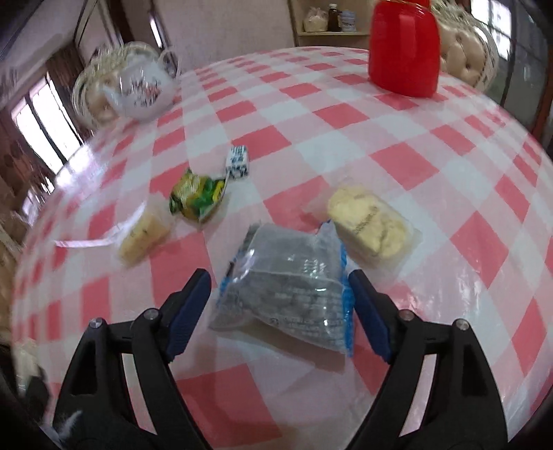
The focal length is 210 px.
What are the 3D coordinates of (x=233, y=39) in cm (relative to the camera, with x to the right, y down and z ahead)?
(-24.5, -94.2, 82.9)

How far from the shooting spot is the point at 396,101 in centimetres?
25.5

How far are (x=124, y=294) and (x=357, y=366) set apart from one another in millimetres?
186

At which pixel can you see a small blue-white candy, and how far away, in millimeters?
(237, 162), 190 millimeters

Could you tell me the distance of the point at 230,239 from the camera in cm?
15.9

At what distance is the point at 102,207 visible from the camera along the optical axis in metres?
0.217

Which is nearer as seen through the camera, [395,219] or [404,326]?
[404,326]

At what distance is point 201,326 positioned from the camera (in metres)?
0.121

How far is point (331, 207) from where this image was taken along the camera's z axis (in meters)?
0.145

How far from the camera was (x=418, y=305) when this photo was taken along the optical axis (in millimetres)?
106

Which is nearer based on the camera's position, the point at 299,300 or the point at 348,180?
the point at 299,300

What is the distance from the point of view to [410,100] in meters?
0.255

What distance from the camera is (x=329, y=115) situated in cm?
24.5

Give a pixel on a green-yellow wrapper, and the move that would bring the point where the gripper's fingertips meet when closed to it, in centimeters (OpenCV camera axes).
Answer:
(197,194), offset (-6.9, -5.4, 3.6)

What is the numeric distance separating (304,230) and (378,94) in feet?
0.893

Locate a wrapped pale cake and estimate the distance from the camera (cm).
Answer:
[370,225], 13.0 cm

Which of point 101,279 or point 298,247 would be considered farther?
point 101,279

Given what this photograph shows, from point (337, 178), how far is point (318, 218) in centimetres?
4.6

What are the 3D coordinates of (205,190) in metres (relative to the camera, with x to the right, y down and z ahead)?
(-0.061, -0.020, 0.167)
